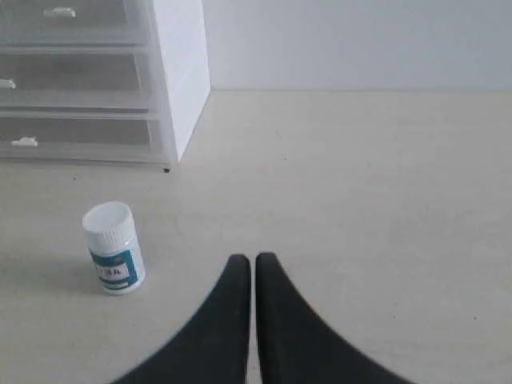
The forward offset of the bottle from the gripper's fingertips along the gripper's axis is 168 millimeters.
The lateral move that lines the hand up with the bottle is 108 millimeters left.
